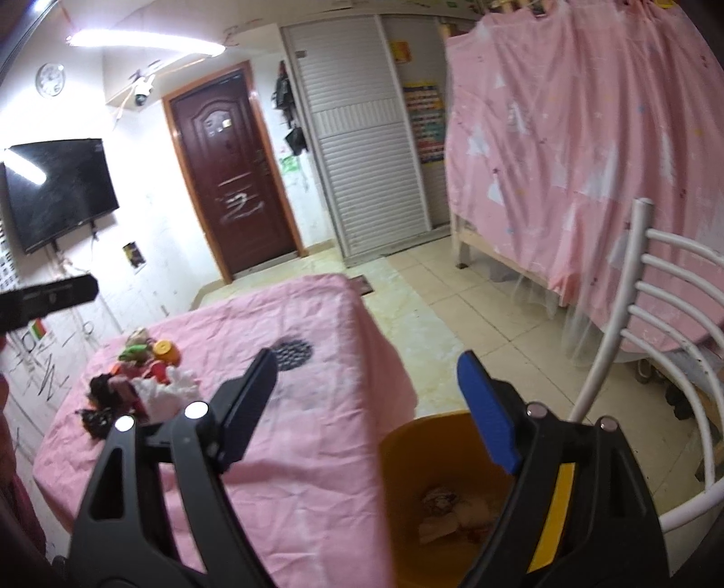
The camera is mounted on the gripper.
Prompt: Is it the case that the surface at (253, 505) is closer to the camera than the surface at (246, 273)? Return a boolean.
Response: true

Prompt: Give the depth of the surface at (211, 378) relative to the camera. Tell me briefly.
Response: 0.26m, roughly.

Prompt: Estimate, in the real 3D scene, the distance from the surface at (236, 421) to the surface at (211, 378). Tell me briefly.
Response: Approximately 0.24m.

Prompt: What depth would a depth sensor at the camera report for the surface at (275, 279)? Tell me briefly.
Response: Around 2.40m.

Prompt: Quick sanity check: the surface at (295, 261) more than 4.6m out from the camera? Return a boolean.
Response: false

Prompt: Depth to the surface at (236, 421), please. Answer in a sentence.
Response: That's 0.07m.

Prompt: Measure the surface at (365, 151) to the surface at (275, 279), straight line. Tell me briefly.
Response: Estimated: 1.34m.

